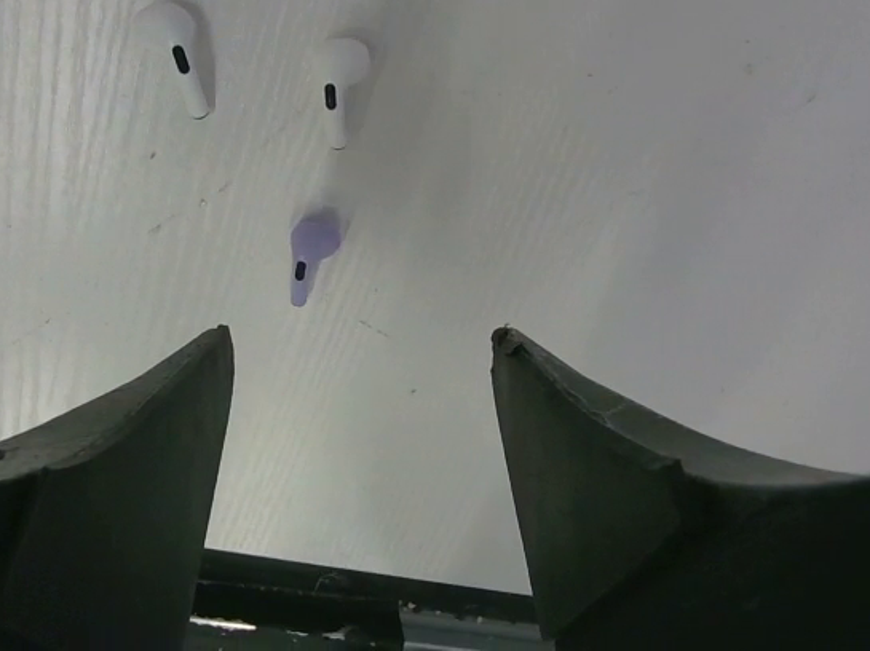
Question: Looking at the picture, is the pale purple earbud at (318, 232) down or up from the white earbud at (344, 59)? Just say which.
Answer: down

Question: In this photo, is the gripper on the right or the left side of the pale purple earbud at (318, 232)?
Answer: right

